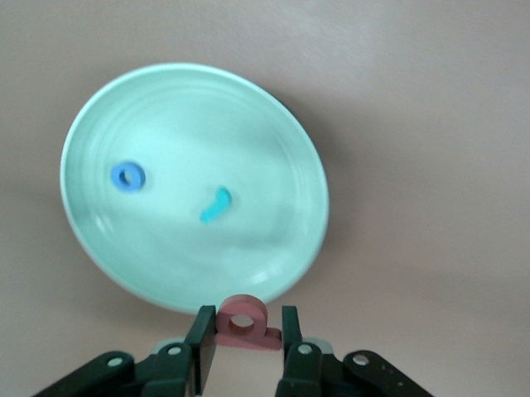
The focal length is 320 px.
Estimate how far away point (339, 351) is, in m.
0.317
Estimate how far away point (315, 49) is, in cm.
21.2
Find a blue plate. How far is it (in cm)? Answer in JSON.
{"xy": [194, 188], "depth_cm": 25.1}
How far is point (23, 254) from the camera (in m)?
0.290
